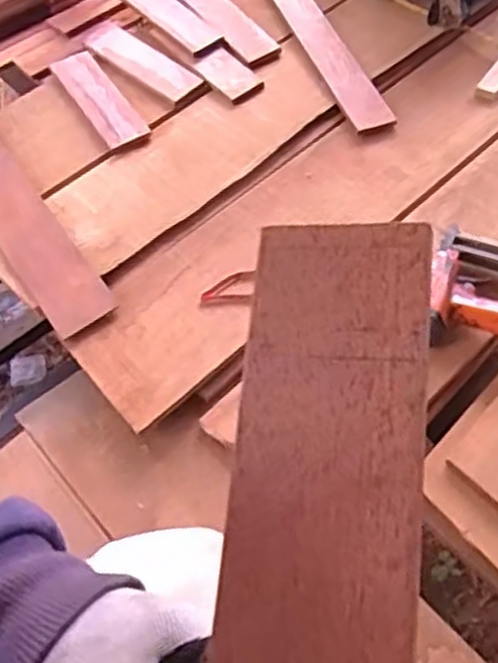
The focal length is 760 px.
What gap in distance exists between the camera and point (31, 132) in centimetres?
110.3

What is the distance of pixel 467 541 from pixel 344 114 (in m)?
0.621

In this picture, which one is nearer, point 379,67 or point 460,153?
point 460,153

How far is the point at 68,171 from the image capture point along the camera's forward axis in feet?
3.485

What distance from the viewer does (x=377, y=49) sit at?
118.4 cm

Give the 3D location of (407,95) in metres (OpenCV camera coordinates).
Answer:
(0.247, -0.368, 1.138)

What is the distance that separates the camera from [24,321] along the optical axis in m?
1.496

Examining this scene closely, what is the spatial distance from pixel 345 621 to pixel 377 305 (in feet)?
0.331

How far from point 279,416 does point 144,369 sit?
2.077ft

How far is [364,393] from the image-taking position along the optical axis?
26.0 cm

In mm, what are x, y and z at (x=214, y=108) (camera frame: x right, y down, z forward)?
(-53, -341, 1132)

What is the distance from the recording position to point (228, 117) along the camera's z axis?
1.122m

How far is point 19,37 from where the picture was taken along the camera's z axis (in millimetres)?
1327

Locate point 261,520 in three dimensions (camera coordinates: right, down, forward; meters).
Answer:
(0.004, 0.062, 0.263)

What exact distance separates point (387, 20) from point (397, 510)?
1141 mm

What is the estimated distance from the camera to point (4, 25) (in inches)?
52.54

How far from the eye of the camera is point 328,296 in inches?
10.73

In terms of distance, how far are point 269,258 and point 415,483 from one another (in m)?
0.096

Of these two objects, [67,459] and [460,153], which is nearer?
[67,459]

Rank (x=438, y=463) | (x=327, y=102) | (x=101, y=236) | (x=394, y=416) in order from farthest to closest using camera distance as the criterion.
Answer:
(x=327, y=102), (x=101, y=236), (x=438, y=463), (x=394, y=416)

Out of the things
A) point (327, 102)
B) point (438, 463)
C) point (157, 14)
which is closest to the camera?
point (438, 463)

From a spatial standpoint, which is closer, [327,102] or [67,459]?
[67,459]

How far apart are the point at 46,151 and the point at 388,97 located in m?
0.521
